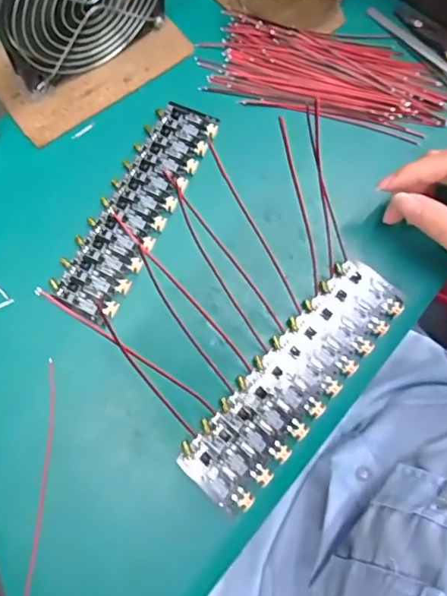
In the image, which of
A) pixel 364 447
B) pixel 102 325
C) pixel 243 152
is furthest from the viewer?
pixel 364 447

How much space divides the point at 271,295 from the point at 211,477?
0.365 ft

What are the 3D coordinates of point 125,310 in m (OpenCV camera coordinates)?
(-0.062, 0.006, 0.310)

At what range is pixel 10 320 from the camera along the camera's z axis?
0.306 meters

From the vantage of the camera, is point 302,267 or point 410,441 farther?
point 410,441

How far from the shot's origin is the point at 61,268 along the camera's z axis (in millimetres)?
312

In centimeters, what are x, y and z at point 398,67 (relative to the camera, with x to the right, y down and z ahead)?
(13.5, -17.9, 37.1)

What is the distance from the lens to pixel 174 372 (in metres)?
0.307

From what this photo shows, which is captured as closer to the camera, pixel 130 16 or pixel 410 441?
pixel 130 16

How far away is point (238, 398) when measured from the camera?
308mm

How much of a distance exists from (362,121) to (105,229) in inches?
8.05

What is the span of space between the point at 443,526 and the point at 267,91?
11.16 inches

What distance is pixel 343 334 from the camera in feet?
1.055

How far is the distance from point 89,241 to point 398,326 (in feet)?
0.660

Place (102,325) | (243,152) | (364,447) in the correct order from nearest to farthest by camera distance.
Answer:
(102,325) → (243,152) → (364,447)

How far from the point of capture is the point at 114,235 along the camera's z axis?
32.0 cm

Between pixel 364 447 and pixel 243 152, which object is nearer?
pixel 243 152

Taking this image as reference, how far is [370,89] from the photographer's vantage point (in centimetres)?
35.9

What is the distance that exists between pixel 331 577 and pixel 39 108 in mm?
362

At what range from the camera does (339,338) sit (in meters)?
0.321

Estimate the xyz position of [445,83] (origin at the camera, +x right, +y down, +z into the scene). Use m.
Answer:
(0.167, -0.164, 0.370)

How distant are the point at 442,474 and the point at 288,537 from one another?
0.175 m

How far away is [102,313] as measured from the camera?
1.010ft
